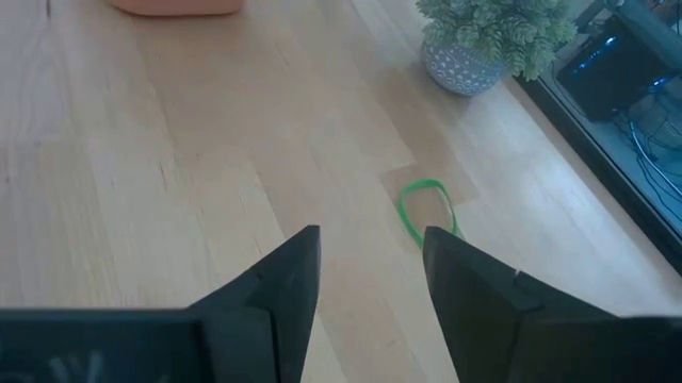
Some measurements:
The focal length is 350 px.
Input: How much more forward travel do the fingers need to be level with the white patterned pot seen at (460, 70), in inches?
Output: It's 10.6 in.
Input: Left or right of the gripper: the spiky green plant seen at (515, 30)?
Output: Right!
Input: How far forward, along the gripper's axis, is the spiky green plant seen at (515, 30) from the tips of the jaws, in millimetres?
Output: Approximately 229 mm.
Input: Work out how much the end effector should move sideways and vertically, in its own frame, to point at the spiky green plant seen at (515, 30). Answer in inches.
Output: Move the gripper 5.4 in right and 3.2 in up.
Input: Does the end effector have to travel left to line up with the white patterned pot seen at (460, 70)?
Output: No
